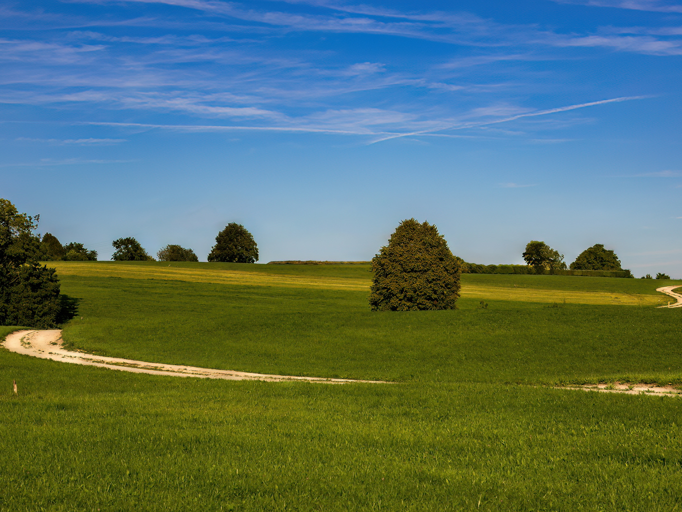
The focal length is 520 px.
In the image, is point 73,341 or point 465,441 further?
point 73,341

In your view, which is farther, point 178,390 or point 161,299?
point 161,299

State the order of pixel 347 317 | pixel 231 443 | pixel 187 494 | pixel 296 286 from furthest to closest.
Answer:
1. pixel 296 286
2. pixel 347 317
3. pixel 231 443
4. pixel 187 494

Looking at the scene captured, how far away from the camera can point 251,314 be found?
1607 inches

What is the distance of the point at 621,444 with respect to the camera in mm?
9176

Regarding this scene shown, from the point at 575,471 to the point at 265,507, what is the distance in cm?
469

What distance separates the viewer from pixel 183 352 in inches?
1196

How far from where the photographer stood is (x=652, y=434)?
9.78 meters

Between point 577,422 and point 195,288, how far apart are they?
194ft

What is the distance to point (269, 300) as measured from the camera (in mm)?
57346

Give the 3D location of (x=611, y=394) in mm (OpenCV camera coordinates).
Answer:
(7220, 3707, 13945)

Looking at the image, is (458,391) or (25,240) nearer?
(458,391)

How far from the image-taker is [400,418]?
452 inches

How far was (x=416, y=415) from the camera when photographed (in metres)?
12.0

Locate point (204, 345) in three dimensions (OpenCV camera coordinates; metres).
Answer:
(-8.35, 5.50, 31.59)

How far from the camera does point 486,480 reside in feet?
24.8

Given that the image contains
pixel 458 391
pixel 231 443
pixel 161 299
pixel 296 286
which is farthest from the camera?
pixel 296 286

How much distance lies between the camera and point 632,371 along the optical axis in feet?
72.8

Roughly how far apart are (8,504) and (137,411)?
17.4 ft

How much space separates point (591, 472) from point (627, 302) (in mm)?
63301

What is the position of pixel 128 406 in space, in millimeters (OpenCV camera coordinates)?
(-5296, 3733, 12835)

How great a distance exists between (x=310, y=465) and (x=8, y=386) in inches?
574

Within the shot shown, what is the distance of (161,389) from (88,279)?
59.6m
